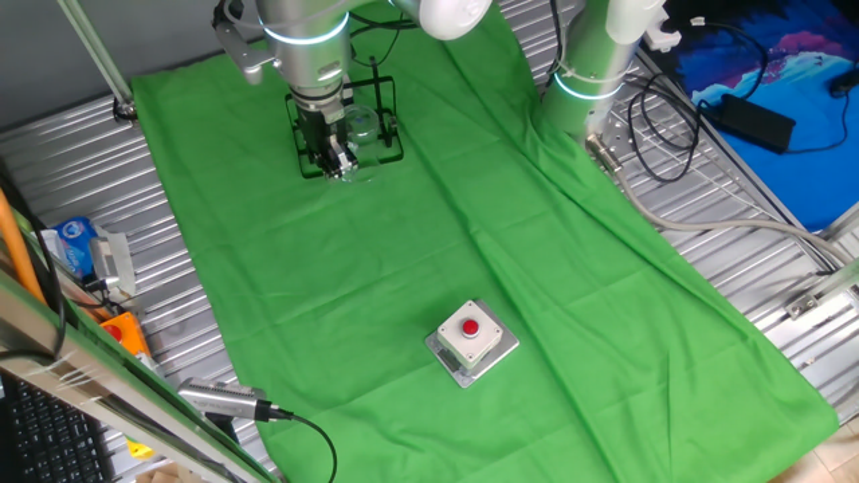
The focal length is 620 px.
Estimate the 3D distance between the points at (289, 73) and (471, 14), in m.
0.23
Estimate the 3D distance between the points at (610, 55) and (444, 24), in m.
0.45
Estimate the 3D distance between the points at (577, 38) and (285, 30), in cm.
52.1
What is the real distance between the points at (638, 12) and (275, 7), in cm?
54.1
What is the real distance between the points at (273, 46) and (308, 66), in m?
0.04
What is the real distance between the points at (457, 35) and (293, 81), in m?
0.21
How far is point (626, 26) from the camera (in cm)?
92.4
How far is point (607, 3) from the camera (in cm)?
89.3
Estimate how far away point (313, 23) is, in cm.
66.1
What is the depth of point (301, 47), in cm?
69.6
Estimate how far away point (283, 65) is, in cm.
71.9
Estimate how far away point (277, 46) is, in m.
0.70
